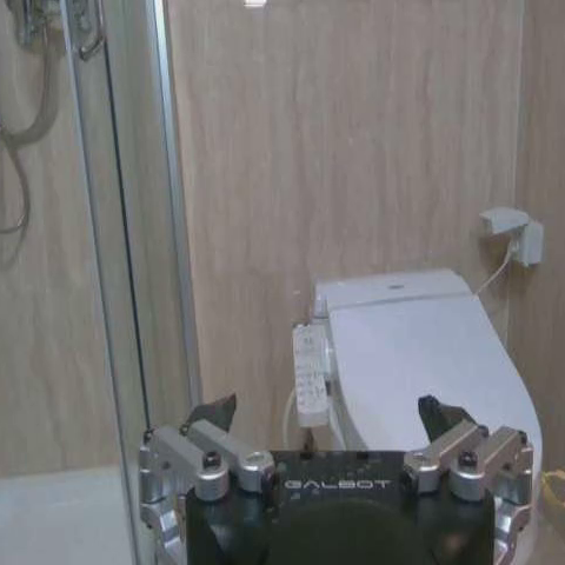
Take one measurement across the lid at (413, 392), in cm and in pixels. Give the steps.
True size ≈ 36.6 cm
Endpoints: (343, 401), (520, 379)
Size in pixels = sqrt((520 - 343)^2 + (401 - 379)^2) = 178 px
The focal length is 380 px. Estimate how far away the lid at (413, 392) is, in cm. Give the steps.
Depth = focal length * true size / size in pixels = 380 * 36.6 / 178 = 78.1 cm
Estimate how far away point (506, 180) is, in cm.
125.3
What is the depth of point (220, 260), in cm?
121.1
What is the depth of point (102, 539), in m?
1.06
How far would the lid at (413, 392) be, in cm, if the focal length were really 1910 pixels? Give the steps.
Depth = focal length * true size / size in pixels = 1910 * 36.6 / 178 = 392.7 cm
